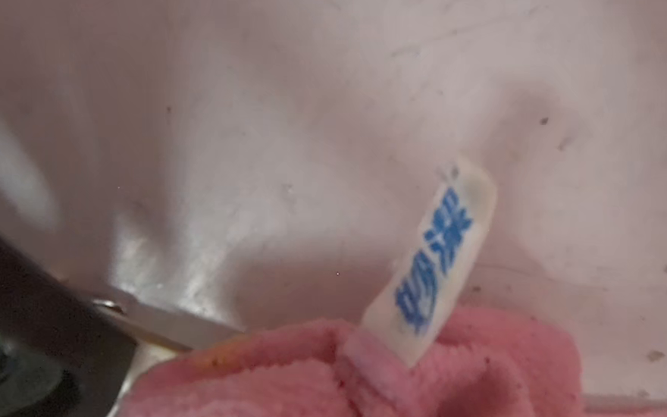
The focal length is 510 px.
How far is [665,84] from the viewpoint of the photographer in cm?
9.8

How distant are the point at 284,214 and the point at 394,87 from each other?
3.3 cm

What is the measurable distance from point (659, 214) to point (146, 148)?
10.8 cm

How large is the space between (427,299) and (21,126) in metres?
0.09

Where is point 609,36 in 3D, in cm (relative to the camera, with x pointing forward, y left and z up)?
(9.7, -5.5, 3.2)

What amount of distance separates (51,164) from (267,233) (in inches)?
1.76

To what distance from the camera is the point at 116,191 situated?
0.11 m

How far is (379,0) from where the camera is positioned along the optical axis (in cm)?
9.8

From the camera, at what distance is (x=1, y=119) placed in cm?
10.9

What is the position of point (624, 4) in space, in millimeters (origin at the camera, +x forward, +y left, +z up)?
(96, -57, 37)

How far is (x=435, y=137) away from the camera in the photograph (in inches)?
4.04

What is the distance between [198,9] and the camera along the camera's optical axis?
101 millimetres

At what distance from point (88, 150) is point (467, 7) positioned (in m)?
0.08

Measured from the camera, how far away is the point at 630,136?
100 millimetres

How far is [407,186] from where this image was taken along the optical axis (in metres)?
0.10

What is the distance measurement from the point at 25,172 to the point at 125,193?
0.02 metres

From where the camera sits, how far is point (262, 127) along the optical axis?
105 mm

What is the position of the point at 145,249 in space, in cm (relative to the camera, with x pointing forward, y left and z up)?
(11.2, 3.9, -0.8)
